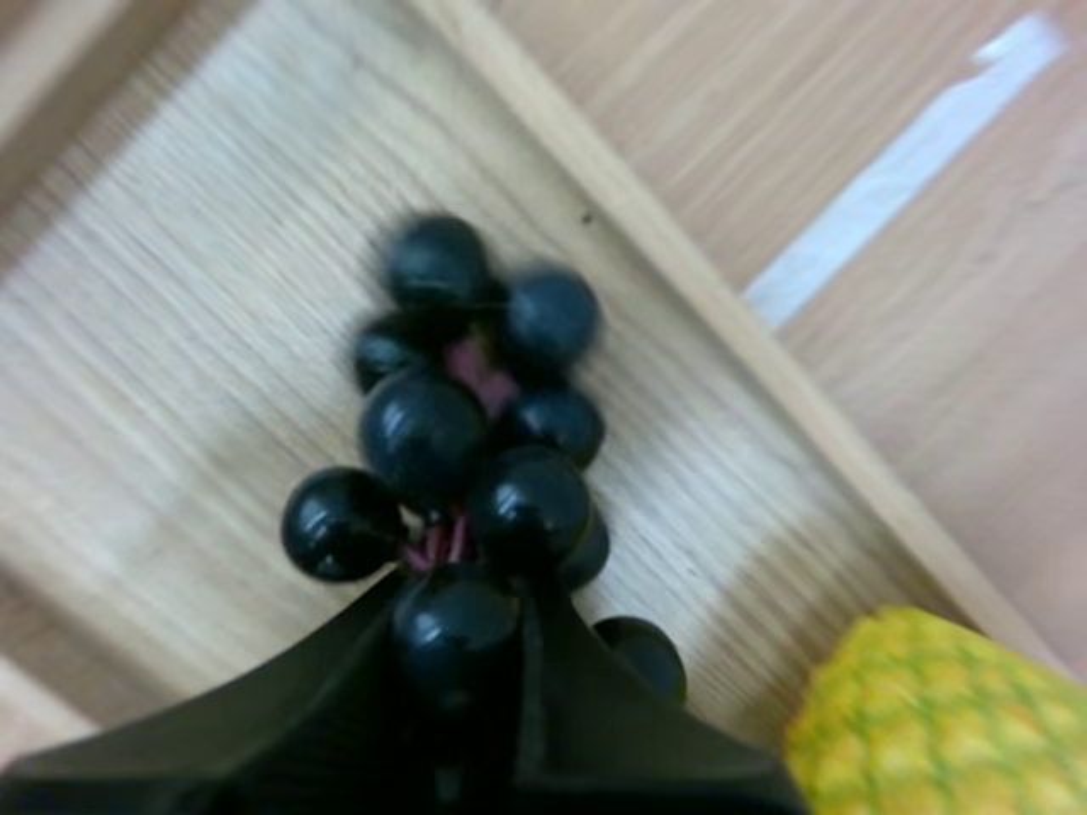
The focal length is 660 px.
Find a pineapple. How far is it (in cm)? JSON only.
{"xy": [924, 722], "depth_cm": 11.8}
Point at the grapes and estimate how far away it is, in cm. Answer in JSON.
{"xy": [467, 457], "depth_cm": 10.5}
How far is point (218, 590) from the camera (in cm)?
14.4
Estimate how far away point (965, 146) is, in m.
0.145
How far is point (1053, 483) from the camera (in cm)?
16.1
